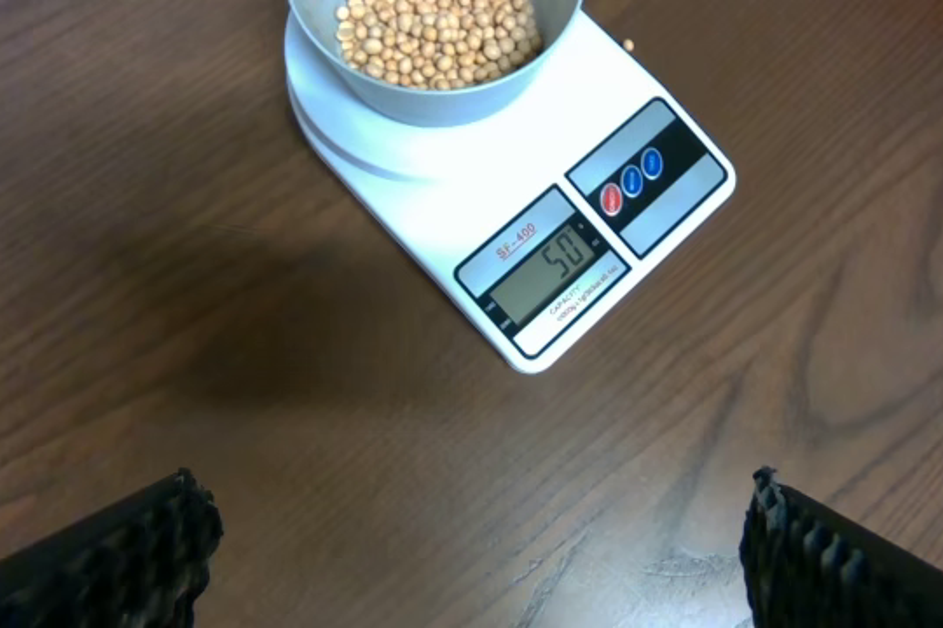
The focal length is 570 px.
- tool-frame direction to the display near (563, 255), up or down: down
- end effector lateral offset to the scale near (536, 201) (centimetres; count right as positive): 2.5
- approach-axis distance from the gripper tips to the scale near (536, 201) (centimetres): 19.5
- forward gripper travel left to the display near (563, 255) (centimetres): 18.2
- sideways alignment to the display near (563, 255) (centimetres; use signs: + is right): 3.7
